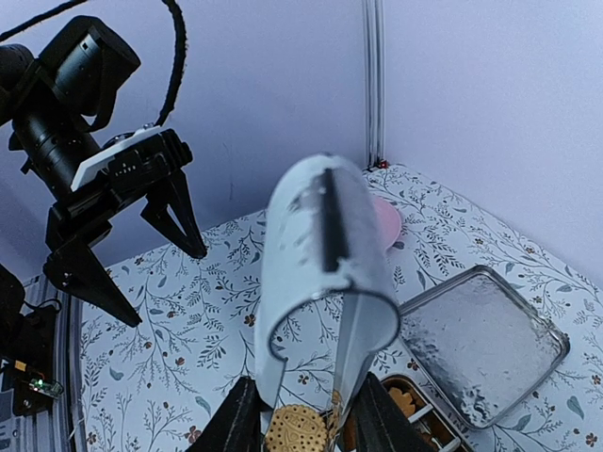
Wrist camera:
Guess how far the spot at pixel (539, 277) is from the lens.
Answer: 38.7cm.
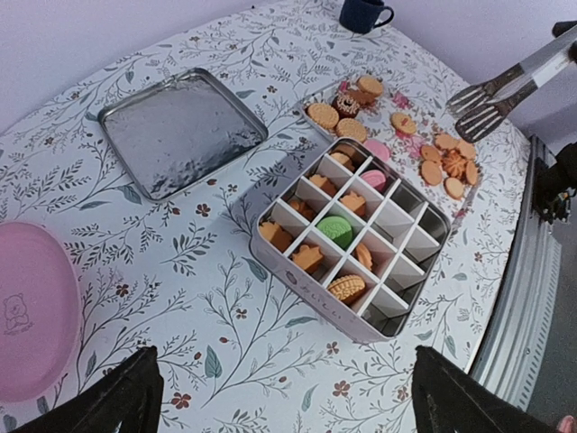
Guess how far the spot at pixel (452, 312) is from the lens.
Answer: 35.0cm.
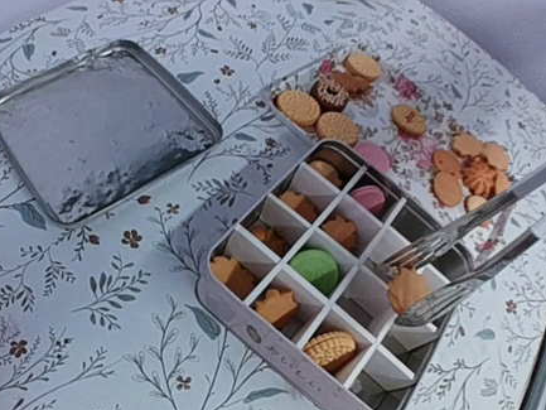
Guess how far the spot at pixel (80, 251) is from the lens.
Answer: 31.9cm.
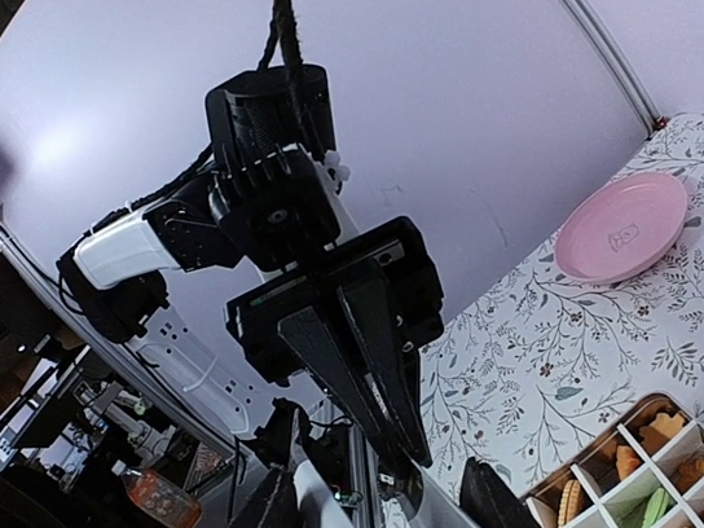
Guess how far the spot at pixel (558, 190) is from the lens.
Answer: 68.7cm.
